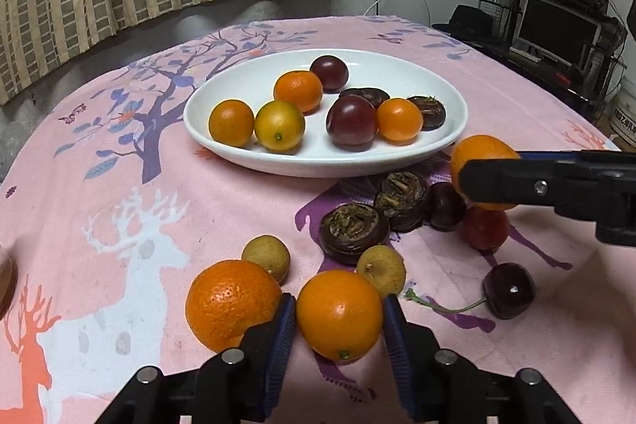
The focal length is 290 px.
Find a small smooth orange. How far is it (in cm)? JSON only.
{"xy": [339, 314], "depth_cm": 10.5}
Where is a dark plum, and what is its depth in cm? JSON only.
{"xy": [445, 204], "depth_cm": 16.1}
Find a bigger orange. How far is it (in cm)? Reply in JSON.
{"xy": [229, 302], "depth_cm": 10.4}
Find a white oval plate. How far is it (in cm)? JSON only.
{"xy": [451, 111], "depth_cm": 23.7}
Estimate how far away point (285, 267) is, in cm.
14.1
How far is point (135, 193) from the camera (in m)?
0.19
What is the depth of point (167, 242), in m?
0.16
